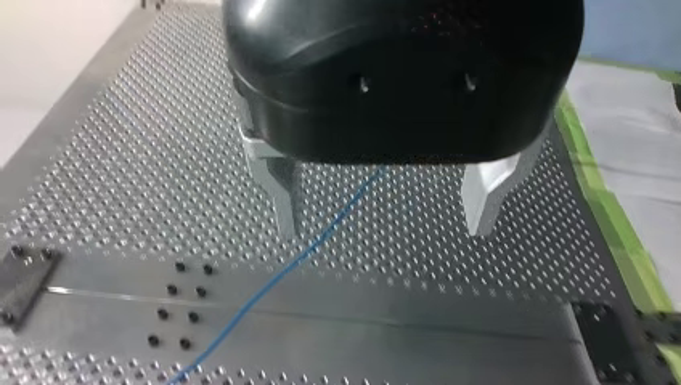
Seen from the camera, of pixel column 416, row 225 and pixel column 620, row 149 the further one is pixel column 620, row 149.
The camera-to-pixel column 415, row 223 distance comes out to 63 cm.
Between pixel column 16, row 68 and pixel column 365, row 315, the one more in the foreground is pixel column 365, row 315.
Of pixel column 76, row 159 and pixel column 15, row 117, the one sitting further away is pixel column 15, row 117.
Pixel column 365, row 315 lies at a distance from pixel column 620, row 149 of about 57 cm.
